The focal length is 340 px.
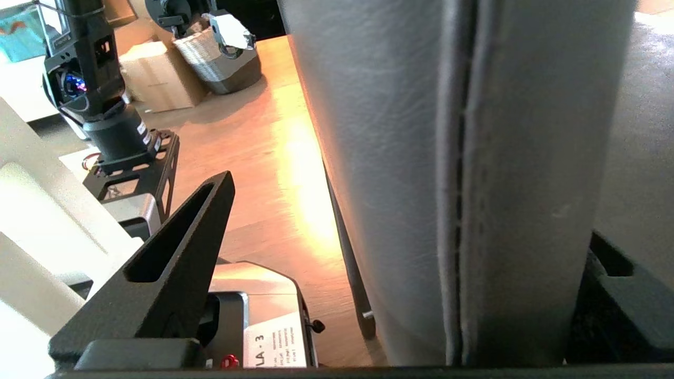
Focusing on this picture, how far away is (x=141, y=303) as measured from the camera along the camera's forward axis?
0.228 ft

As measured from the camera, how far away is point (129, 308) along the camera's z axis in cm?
6.8
